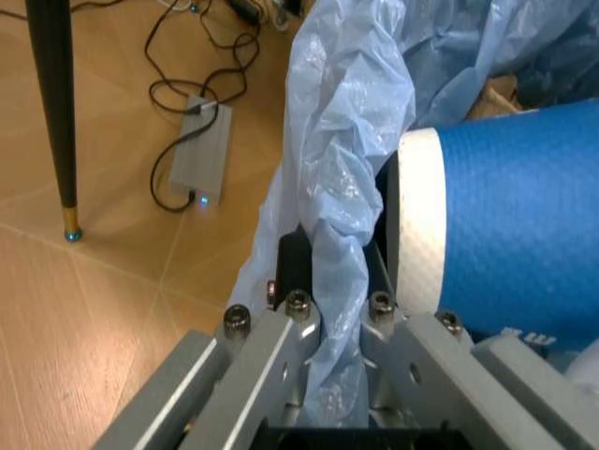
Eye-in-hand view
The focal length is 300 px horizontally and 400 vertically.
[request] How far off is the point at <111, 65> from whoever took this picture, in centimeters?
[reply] 91.6 centimeters
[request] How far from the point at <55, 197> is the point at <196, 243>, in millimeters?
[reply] 333 millimeters
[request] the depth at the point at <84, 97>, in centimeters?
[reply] 84.6 centimeters
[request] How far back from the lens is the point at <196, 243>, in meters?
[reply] 0.808 meters
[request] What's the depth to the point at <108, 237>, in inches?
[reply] 29.0 inches
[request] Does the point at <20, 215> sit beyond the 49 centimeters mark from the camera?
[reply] yes
